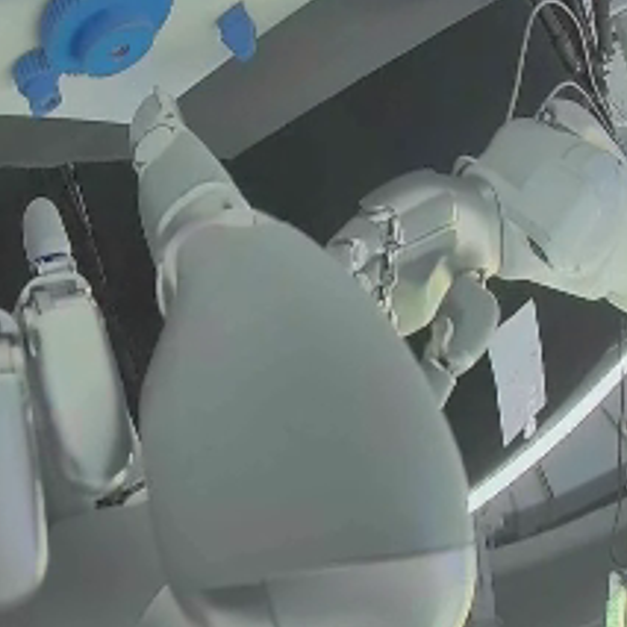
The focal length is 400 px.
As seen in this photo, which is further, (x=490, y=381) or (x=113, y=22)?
(x=490, y=381)

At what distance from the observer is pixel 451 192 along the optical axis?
251 millimetres

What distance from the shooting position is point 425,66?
0.629 metres

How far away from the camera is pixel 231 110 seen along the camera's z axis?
16.62 inches

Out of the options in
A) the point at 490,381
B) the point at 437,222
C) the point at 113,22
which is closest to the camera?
the point at 113,22

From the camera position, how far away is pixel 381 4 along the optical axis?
337mm

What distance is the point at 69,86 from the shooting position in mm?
178

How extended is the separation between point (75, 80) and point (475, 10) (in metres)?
0.612

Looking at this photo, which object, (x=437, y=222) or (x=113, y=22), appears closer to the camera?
(x=113, y=22)

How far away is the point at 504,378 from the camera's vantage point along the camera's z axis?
122.4 cm

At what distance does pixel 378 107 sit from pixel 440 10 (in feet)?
0.686

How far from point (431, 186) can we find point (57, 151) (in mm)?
271

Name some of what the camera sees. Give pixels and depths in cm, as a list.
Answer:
- gear (104, 10): 11.8 cm

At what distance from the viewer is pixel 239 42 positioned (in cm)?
21.1

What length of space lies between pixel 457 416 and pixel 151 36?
119.2 cm

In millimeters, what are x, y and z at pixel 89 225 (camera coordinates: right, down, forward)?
(-480, -154, 757)

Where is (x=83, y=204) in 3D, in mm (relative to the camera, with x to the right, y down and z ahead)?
(-491, -191, 746)

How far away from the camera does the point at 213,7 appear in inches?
7.70
